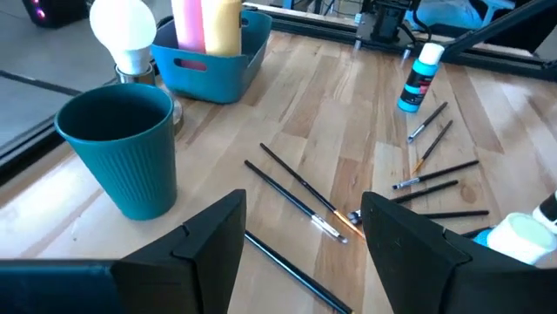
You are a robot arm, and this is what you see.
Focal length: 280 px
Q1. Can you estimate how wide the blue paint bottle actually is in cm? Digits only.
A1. 3.1

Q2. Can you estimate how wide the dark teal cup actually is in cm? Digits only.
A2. 7.7

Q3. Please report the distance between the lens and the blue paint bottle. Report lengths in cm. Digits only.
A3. 39.6

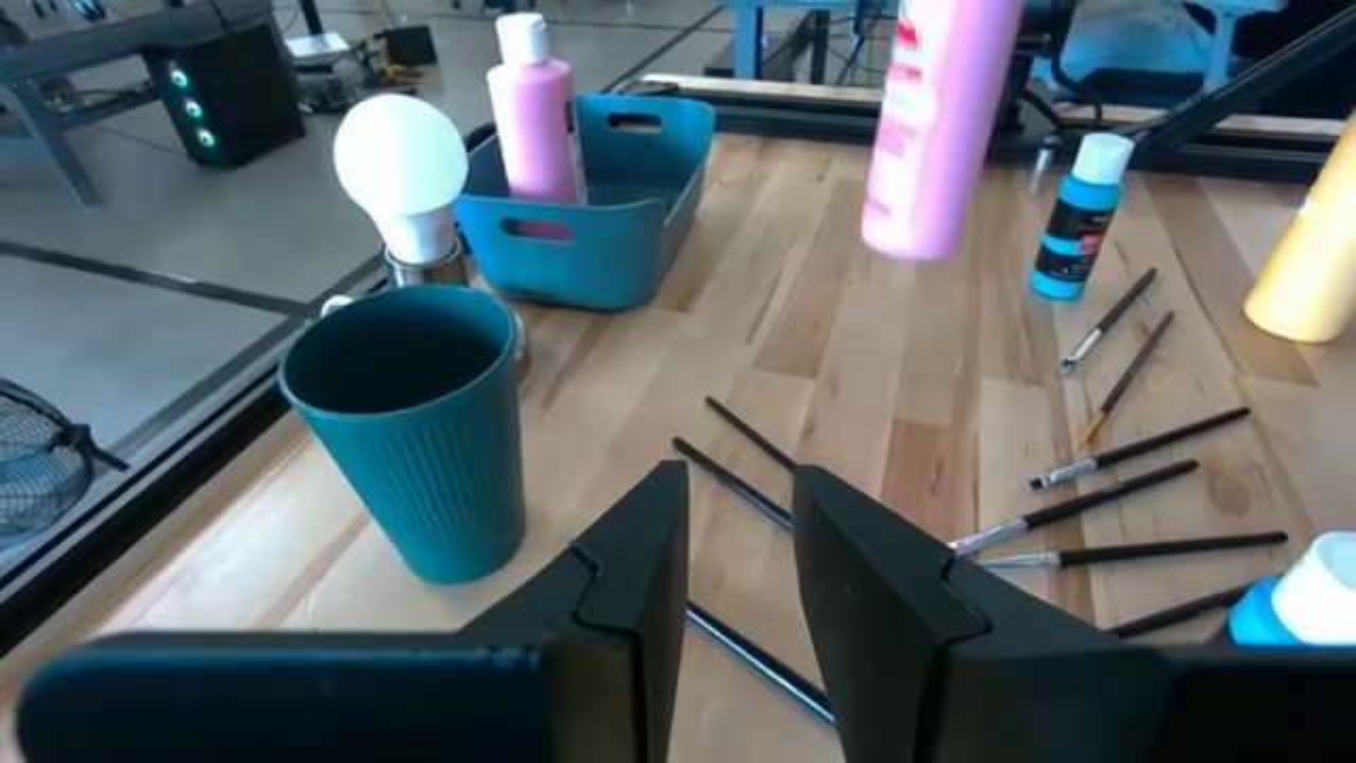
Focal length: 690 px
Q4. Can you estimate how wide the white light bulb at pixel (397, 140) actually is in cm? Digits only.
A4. 5.7

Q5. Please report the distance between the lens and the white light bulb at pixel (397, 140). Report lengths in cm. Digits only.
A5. 30.3

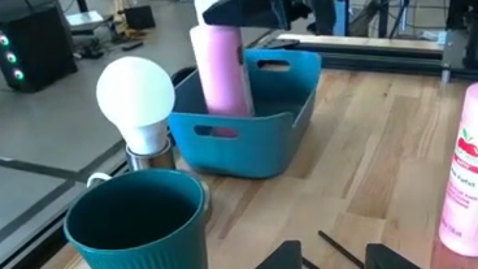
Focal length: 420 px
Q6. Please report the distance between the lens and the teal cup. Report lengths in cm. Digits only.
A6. 29.1

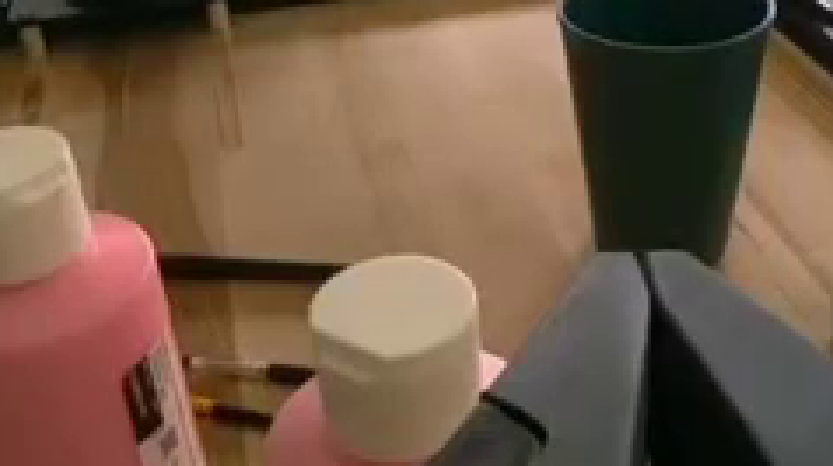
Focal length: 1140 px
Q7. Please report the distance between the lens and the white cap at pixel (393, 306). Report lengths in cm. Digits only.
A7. 17.7

